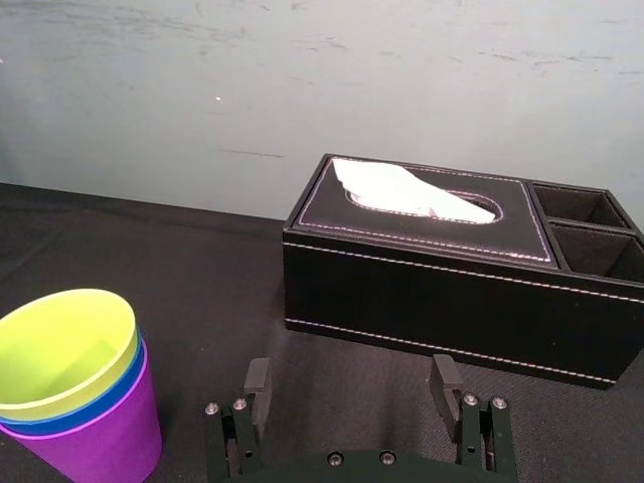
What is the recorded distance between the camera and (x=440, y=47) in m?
0.523

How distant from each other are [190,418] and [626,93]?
622 mm

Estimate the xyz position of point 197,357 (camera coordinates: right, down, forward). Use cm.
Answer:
(-9.4, 8.0, 28.9)

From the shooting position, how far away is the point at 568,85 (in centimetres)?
51.5

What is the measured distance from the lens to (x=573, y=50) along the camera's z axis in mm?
493

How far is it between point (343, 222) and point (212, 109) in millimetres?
480

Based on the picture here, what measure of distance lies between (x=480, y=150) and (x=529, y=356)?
399mm

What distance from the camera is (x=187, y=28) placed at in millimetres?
581

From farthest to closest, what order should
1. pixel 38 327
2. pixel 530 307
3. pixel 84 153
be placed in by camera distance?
pixel 84 153 → pixel 530 307 → pixel 38 327

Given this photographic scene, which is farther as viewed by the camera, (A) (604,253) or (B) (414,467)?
(A) (604,253)

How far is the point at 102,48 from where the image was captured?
2.056 feet

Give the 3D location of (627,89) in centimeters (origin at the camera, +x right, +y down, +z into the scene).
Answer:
(38.7, -20.4, 50.5)

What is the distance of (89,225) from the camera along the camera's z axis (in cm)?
41.5

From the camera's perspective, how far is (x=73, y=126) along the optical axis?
726 millimetres

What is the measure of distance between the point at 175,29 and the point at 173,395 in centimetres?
54.7

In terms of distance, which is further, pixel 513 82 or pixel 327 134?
pixel 327 134

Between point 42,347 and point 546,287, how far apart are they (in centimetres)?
27.8

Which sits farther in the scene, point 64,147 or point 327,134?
point 64,147

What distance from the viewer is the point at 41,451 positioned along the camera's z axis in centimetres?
16.7

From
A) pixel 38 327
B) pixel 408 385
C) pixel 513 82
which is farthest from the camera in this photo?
pixel 513 82

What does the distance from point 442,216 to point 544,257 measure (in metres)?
0.069

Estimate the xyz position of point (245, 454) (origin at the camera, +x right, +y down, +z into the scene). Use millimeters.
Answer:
(-28, 73, 138)

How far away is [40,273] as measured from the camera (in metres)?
0.356
